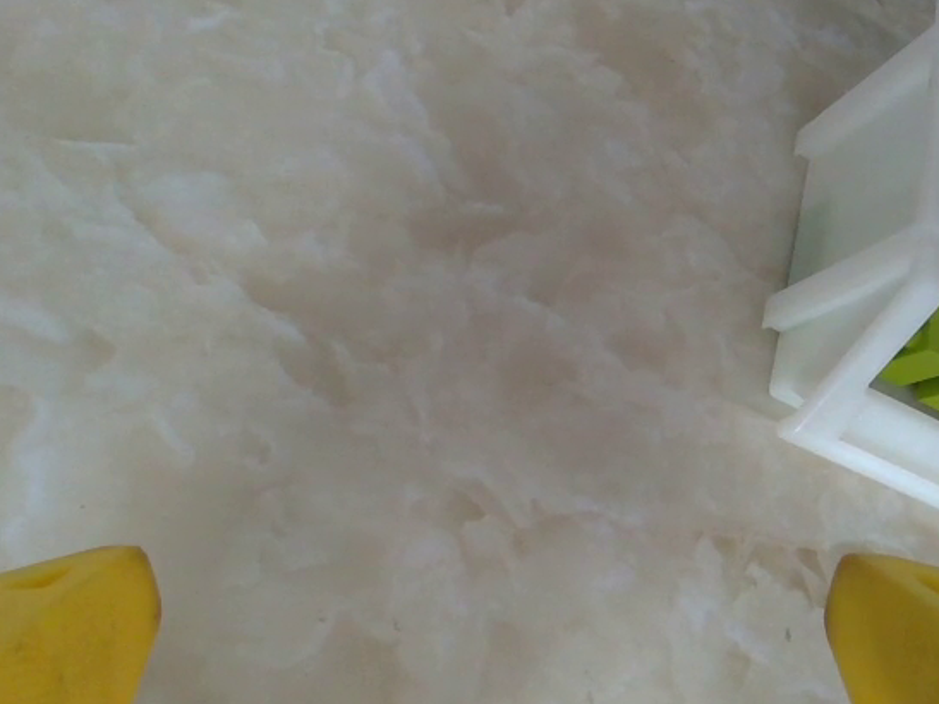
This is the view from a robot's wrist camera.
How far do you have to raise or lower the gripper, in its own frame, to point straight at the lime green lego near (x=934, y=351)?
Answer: Down 1.7 inches
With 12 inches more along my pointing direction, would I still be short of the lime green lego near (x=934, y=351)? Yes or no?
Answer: No
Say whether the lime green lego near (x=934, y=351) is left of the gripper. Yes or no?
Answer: No
